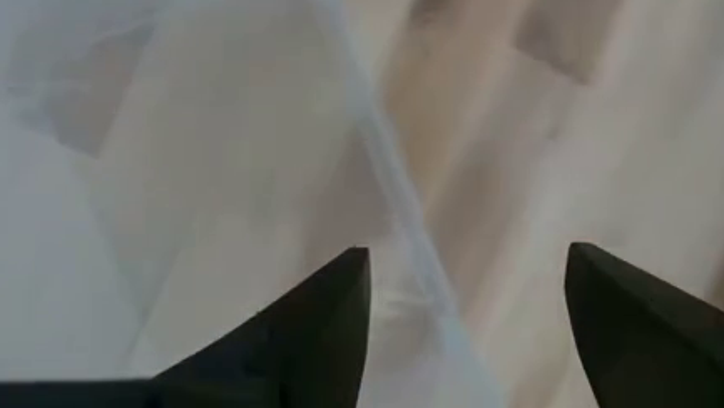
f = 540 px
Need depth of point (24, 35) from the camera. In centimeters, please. About 22.8 cm.
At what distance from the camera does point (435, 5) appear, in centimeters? The camera is 22.4 cm from point (435, 5).
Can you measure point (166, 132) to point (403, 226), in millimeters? I get 107 mm.
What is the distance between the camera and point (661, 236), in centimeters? Looks like 23.7 cm.
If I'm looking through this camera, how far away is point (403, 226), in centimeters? 23.8 cm, roughly.
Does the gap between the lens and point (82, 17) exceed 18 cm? Yes
